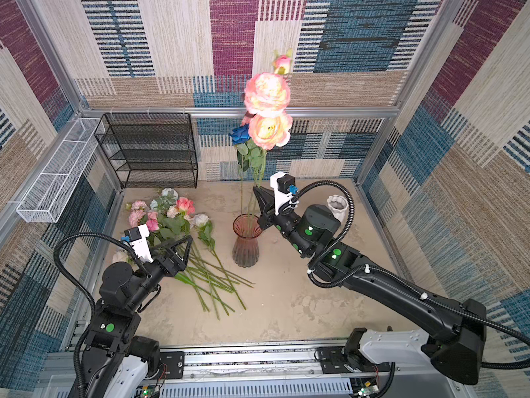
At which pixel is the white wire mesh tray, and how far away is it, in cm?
(68, 159), 83.4 cm
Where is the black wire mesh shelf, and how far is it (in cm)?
(146, 150), 112.7 cm
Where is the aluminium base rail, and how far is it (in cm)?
(286, 367), 74.1 cm
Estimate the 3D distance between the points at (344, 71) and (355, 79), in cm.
6.0
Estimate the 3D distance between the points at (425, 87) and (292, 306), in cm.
87.9
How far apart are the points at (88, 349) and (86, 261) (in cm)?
58.1
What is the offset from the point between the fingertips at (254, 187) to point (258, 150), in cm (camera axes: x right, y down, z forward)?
2.2, -12.0, 10.6
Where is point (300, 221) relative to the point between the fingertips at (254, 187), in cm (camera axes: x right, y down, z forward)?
8.0, 7.8, -13.8
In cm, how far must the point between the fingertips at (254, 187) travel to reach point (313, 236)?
21.1
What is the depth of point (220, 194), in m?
1.19
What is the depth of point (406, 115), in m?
0.95
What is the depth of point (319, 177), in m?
1.28
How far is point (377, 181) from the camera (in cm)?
114.9
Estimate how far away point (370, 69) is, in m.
0.88
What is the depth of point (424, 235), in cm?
87.2
